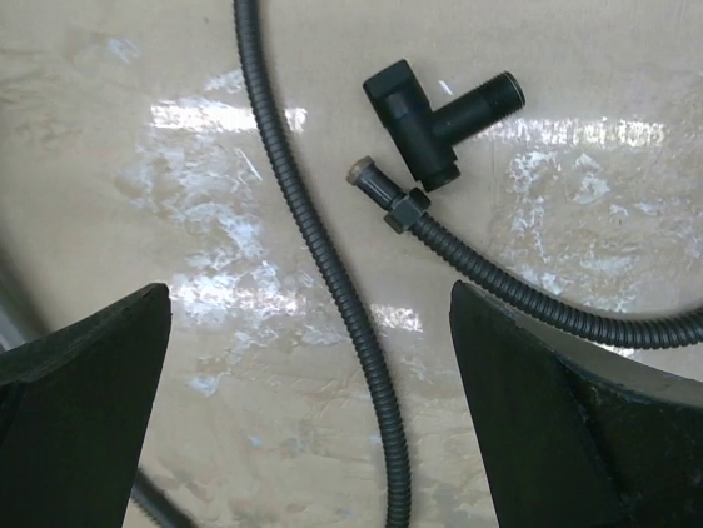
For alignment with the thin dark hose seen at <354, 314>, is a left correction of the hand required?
nope

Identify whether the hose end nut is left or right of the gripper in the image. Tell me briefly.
Right, as far as I can tell.

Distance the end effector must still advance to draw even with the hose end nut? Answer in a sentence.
That'd be 9 centimetres.

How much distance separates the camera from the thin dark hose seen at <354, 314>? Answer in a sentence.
Its depth is about 27 centimetres.

